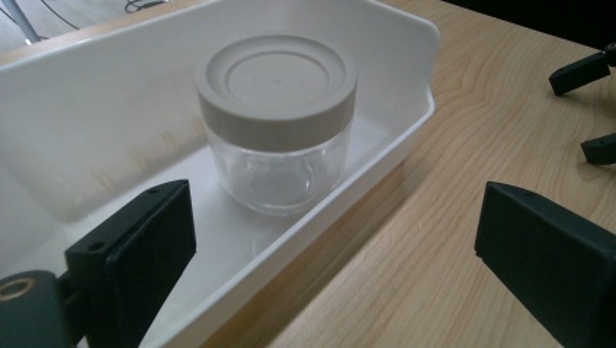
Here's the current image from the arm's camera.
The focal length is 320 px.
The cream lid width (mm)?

69

